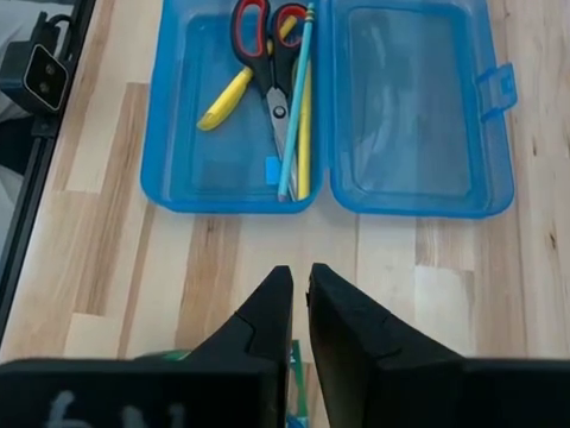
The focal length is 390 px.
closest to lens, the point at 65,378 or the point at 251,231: The point at 65,378
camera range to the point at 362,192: 0.317 meters
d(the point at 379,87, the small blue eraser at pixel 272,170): 0.121 meters
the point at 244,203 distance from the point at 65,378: 0.275 meters
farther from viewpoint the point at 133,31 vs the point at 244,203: The point at 133,31
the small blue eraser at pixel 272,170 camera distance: 0.325 meters
